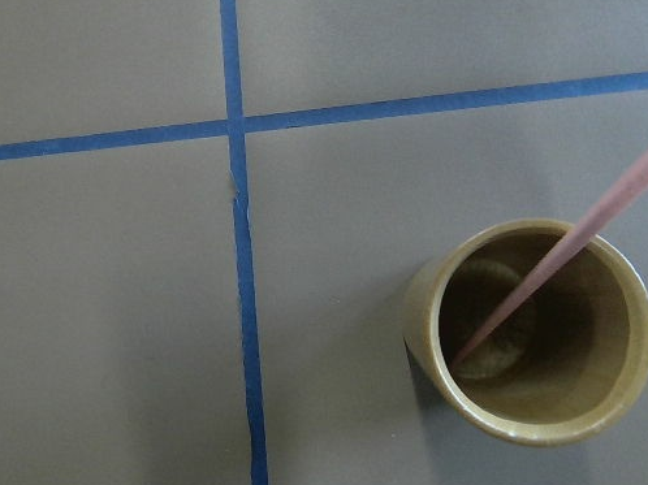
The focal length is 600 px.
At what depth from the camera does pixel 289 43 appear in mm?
376

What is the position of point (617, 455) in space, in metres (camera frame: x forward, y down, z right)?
(0.346, 0.120, 0.164)

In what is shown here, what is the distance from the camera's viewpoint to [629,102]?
0.362m

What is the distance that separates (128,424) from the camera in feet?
1.190

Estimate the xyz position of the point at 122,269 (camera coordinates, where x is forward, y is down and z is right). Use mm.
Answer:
(370, 17, -126)

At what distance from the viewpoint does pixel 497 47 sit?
0.369 meters

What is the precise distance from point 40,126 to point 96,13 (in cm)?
8.2

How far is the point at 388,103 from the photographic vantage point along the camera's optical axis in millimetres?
370

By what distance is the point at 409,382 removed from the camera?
0.356m

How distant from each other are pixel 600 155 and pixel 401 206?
0.388ft

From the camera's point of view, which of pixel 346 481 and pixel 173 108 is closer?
pixel 346 481

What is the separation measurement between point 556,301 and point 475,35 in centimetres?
16.7

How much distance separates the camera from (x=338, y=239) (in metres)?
0.365

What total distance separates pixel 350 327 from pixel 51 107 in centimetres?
23.8

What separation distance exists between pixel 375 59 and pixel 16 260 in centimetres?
26.0

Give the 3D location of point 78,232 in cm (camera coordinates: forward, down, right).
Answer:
(37.3, -0.7, -15.5)

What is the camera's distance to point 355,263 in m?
0.363

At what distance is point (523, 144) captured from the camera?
0.364 m

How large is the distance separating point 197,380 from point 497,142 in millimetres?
230
